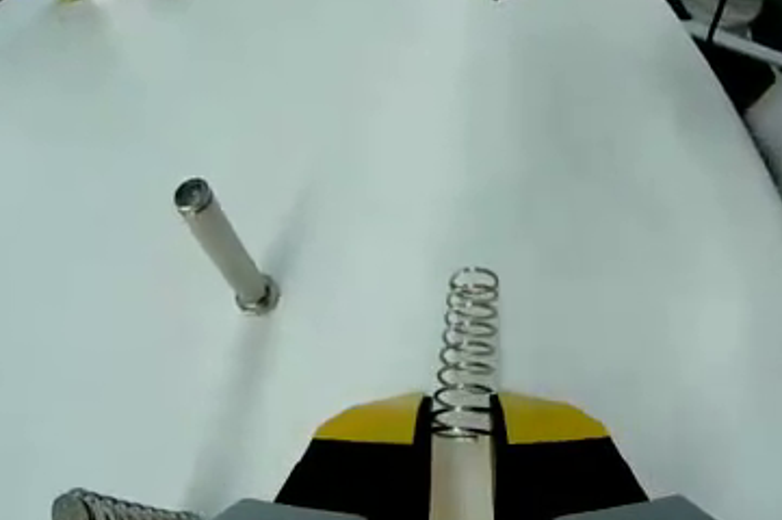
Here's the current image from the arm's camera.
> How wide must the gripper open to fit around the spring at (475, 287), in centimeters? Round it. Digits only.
2
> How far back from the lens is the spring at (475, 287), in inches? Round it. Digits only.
6
